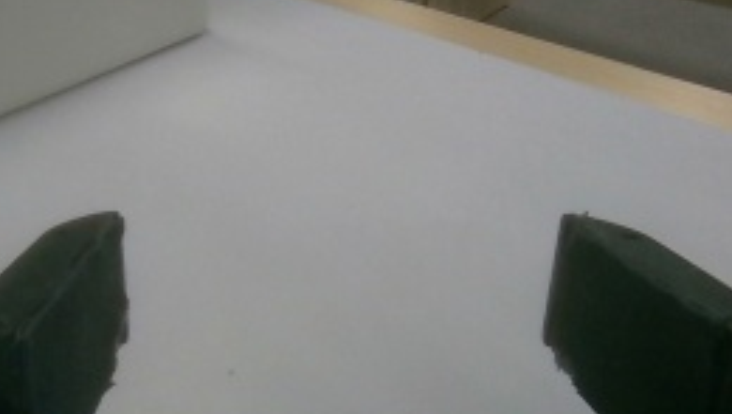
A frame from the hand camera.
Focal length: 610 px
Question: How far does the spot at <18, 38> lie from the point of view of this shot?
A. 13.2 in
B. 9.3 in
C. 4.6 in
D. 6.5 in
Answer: A.

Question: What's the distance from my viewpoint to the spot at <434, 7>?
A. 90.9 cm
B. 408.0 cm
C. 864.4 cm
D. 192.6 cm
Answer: D.

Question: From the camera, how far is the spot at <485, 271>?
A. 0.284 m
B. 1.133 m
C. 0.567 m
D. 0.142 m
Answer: A.

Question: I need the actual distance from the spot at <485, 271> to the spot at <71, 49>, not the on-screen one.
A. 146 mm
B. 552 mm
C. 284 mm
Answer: C.

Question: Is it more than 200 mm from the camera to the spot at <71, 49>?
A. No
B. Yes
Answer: B.

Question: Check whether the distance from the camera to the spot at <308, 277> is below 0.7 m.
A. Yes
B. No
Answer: A.

